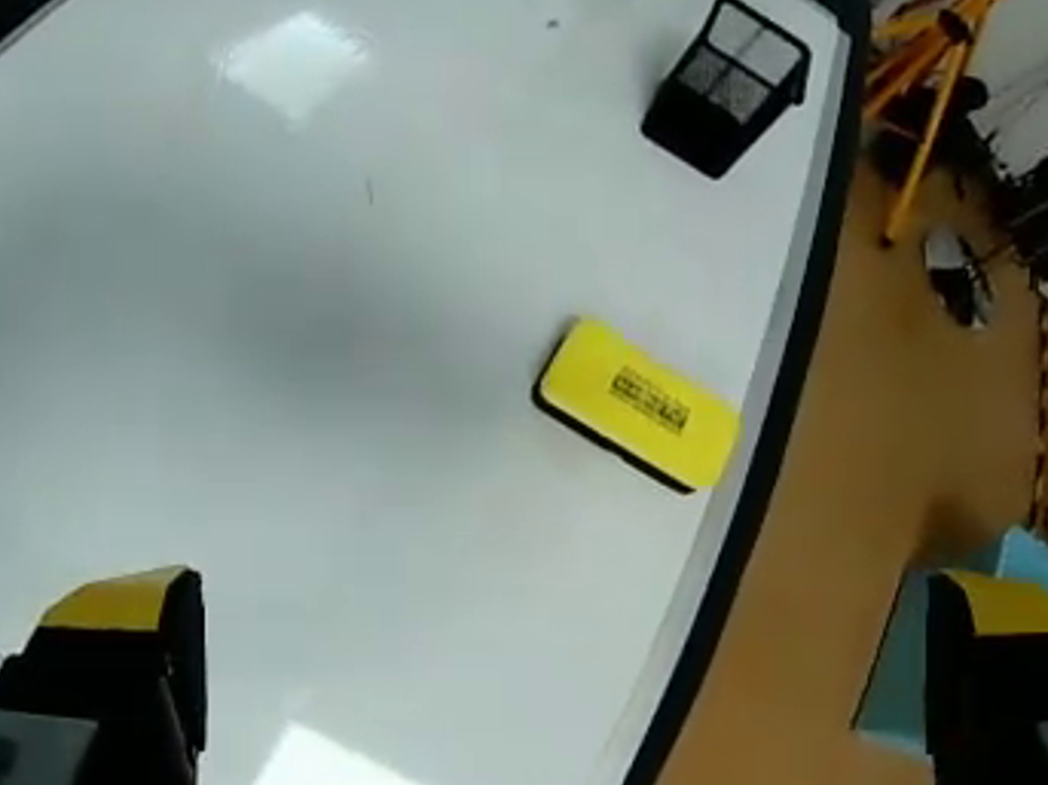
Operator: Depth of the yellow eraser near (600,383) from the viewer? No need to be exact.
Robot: ~13in
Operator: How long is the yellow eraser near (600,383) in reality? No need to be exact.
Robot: ~4in
